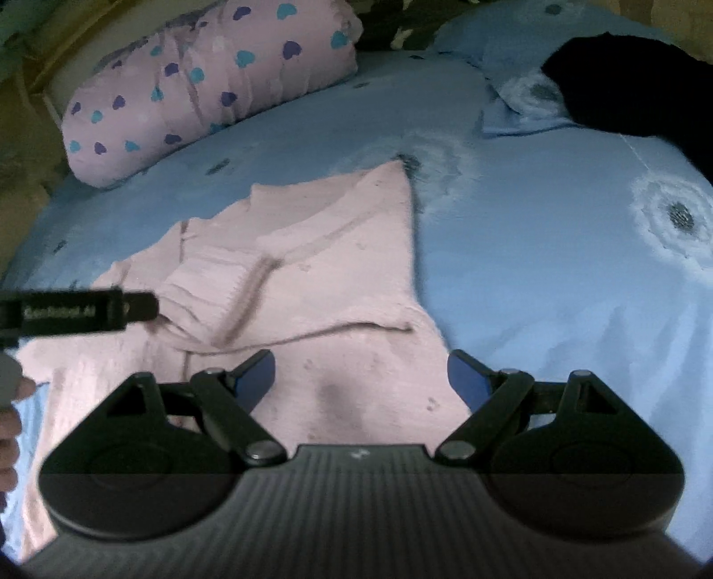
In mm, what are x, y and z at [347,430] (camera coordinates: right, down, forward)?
(-8, 88, 178)

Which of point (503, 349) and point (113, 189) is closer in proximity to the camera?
point (503, 349)

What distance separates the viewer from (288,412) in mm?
196

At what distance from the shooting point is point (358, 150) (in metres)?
0.420

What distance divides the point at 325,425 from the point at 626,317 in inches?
8.22

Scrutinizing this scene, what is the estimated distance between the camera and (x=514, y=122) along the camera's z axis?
1.144 ft

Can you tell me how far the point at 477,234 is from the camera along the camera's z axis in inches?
10.25

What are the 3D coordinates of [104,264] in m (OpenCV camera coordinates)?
(-0.455, -0.024, 0.459)

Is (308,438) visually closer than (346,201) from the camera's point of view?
Yes

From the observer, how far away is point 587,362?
0.537ft

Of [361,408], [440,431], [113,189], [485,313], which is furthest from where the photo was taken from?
[113,189]

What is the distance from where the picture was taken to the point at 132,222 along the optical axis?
53.4cm

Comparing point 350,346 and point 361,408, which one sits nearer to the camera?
point 361,408

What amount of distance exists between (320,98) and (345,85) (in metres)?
0.081

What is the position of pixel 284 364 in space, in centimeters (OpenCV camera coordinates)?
(-5.4, 6.0, 22.2)

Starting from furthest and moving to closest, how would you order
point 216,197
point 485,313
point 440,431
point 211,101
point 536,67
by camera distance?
point 211,101 > point 216,197 > point 536,67 > point 485,313 > point 440,431

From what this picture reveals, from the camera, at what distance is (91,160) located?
2.171 ft

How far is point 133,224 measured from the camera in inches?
20.68

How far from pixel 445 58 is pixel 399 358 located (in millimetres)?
757

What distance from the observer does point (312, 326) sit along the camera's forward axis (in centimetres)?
23.2

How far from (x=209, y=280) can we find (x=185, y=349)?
65mm

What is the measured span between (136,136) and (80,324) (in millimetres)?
805

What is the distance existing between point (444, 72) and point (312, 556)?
73.6cm
